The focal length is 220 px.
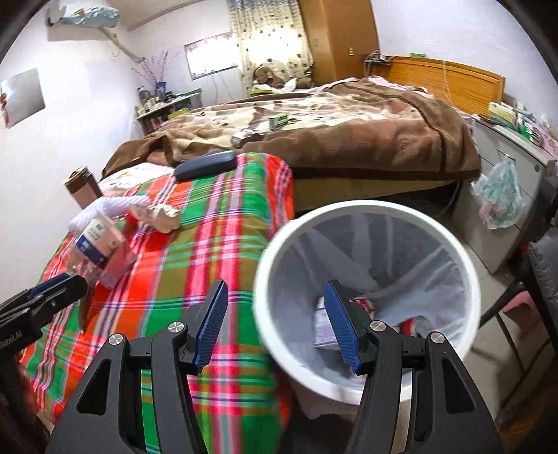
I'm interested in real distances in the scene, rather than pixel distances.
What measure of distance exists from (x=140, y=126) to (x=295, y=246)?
2.578m

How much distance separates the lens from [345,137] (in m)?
0.596

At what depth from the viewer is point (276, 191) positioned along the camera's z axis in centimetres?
44.5

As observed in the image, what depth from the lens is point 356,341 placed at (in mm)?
69

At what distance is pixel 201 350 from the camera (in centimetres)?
6.9

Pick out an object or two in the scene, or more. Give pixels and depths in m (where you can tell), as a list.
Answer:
- white trash bin (348, 217): 0.269 m
- hanging bag (502, 196)
- brown blanket (348, 140): 0.593 m

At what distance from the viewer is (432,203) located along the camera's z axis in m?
0.733

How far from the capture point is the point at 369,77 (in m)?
1.337

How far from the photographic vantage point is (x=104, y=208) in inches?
10.77

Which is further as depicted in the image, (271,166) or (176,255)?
(271,166)

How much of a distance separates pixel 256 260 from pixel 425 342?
7.51 inches

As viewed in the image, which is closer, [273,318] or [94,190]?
[273,318]

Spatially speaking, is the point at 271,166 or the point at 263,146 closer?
the point at 271,166

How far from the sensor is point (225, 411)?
0.117m

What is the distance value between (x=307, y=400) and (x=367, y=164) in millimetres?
647

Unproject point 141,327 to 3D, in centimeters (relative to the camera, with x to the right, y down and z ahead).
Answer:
(-14.0, 10.2, 18.2)

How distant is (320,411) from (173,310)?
7.25 inches

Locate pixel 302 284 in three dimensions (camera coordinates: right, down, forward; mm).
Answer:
(37, 65, 261)
